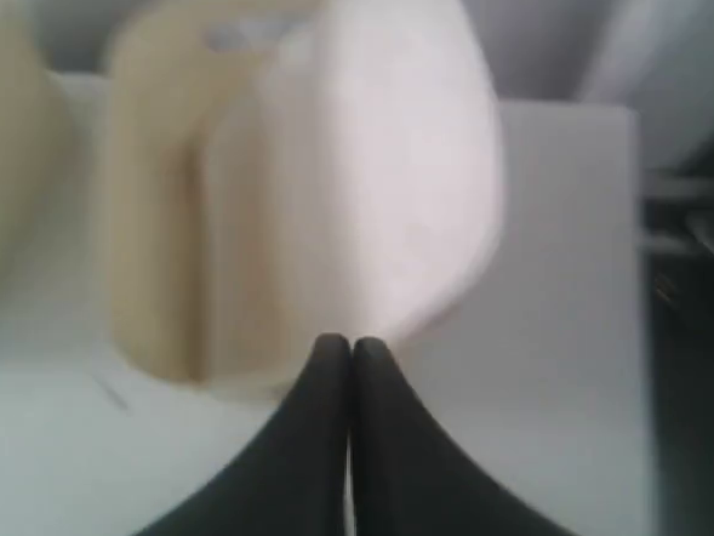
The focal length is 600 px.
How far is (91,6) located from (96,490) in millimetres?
400

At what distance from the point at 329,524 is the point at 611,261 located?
1.365 feet

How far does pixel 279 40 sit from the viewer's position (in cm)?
44.2

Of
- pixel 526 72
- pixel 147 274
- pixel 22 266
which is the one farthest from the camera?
pixel 526 72

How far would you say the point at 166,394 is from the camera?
409 millimetres

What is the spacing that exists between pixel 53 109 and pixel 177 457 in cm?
28.9

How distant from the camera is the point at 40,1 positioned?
51.2cm

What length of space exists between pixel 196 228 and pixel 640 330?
1.077ft

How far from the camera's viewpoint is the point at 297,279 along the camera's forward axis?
431 mm

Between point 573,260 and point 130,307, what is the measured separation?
0.992ft

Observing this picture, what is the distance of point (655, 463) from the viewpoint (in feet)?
1.257

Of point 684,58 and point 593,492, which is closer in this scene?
point 593,492

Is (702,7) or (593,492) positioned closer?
(593,492)

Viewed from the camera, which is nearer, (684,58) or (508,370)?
(508,370)

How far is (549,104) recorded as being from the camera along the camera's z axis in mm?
493

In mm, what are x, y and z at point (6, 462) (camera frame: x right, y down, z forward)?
(-224, 124, 394)

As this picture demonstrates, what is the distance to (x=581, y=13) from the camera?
53.5cm

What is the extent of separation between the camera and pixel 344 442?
88mm

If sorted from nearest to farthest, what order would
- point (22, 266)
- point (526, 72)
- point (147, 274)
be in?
1. point (147, 274)
2. point (22, 266)
3. point (526, 72)

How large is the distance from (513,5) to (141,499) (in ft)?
1.579

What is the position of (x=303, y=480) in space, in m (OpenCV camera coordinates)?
(-0.006, 0.026, 0.074)

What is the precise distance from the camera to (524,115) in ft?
1.608

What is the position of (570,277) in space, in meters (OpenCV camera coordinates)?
(0.154, 0.006, 0.432)
